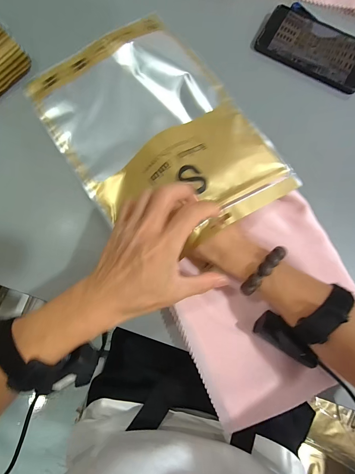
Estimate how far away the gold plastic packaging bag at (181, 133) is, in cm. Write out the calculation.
Opposite edges: (98, 39), (221, 226)
Actual size ≈ 30.5 cm
Apparent size = sqrt((221 - 98)^2 + (226 - 39)^2) = 224 px
Focal length ≈ 260 px
Distance = focal length * actual size / apparent size = 260 * 30.5 / 224 = 35.4 cm
